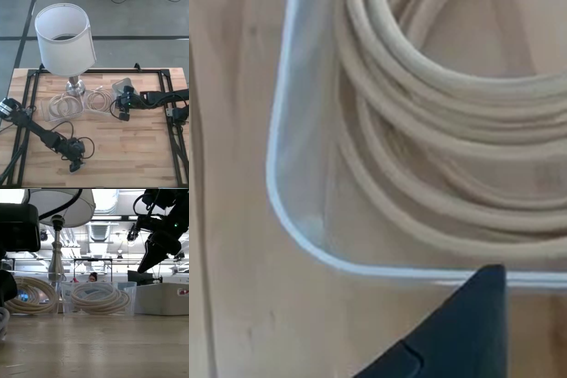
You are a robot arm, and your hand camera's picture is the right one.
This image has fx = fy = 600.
Range to pixel (501,26)?
a: 0.115 meters
b: 0.252 meters
c: 0.550 meters
d: 1.202 meters
Answer:
b
how far away is pixel (274,13) from the camera in this shot
a: 0.421 meters
b: 0.246 meters
Answer:
b
Is the camera more than 0.4 meters away from pixel (389,298)?
a: No
b: Yes
Answer:
a
How far does the camera sit from pixel (437,377)?
a: 0.151 meters
b: 0.066 meters
c: 0.100 meters
d: 0.044 meters
Answer:
b
need distance pixel (389,298) to pixel (489,356)
a: 0.139 meters
b: 0.197 meters
c: 0.098 meters
Answer:
a
How far is pixel (489,356) from me, looking through this camera?
a: 0.136 meters
b: 0.077 meters
Answer:
b
So how far is pixel (274,13) from pixel (459,314)?
a: 0.133 meters
b: 0.190 meters
c: 0.273 meters
d: 0.391 meters
Answer:
b
